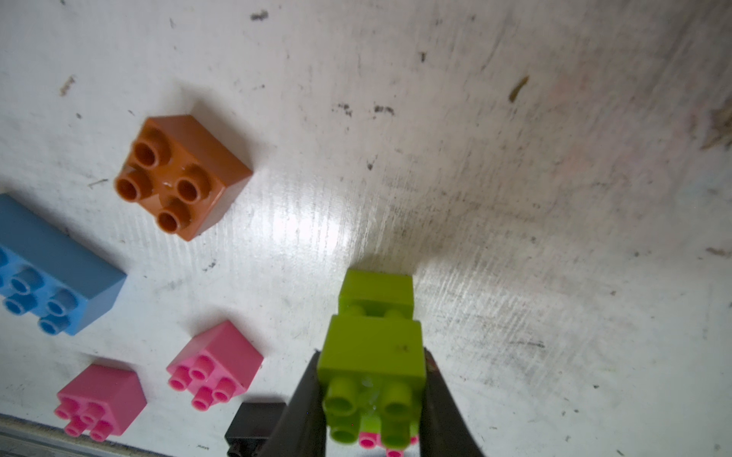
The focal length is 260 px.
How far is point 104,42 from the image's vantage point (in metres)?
0.095

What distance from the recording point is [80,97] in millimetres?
102

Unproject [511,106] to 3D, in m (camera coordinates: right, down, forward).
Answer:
(0.051, -0.040, 0.095)

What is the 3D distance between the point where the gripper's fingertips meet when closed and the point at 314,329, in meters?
0.055

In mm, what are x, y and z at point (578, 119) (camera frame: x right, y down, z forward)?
(76, -36, 95)

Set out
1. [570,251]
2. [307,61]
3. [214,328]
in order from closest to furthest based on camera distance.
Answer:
[307,61], [570,251], [214,328]

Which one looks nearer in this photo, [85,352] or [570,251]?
[570,251]

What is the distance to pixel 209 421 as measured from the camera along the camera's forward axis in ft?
0.573

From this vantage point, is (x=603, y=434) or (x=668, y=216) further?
(x=603, y=434)

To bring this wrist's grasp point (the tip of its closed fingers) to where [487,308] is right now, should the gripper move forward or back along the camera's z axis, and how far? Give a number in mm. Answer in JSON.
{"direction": "forward", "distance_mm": 32}

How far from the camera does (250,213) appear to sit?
0.116 metres

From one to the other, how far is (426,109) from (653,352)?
0.163m

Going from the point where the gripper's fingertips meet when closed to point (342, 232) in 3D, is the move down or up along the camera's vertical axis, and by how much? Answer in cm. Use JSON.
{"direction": "up", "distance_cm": 4.7}

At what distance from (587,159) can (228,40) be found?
14.1 centimetres

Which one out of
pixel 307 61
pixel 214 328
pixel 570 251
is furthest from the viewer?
pixel 214 328

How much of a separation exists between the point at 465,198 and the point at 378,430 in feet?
0.280

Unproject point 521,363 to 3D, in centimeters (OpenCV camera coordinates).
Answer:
(8.0, 7.1, 13.9)

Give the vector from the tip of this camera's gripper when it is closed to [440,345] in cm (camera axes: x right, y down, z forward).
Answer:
(3.5, 1.1, 4.3)

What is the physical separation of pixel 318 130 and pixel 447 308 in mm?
99

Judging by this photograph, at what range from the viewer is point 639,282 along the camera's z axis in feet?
0.383

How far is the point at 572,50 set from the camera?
8.7 centimetres

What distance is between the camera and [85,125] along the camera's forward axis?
4.19 inches

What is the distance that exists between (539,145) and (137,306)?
211 millimetres

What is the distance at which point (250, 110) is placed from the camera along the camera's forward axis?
3.96 inches

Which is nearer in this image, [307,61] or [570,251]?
[307,61]

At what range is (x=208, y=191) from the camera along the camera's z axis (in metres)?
0.094

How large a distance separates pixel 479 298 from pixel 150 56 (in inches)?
6.58
